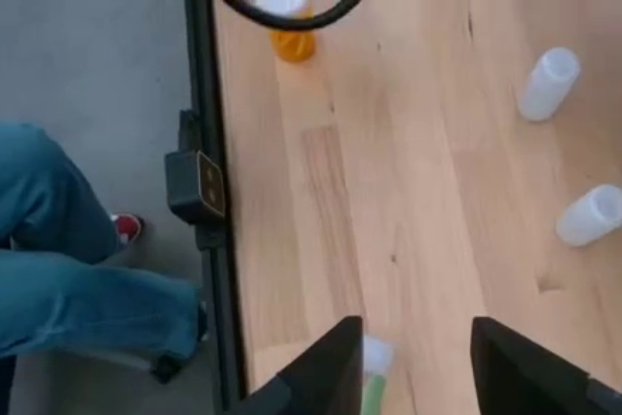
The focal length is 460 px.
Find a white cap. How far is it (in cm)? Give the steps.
Position in the image: (377, 348)
Endpoints: (378, 338), (378, 374)
Span in the image = 374 - 338 = 36 px
Physical span ≈ 2.5 cm
Depth = focal length * physical span / span in the image = 460 * 2.5 / 36 = 31.9 cm
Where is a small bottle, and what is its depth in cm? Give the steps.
Position in the image: (554, 76)
Endpoints: (526, 119), (570, 50)
Span in the image = sqrt((570 - 526)^2 + (119 - 50)^2) = 82 px
Physical span ≈ 6.4 cm
Depth = focal length * physical span / span in the image = 460 * 6.4 / 82 = 35.9 cm
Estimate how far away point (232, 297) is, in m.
0.371
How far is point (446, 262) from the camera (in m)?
0.377
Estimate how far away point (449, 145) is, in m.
0.400
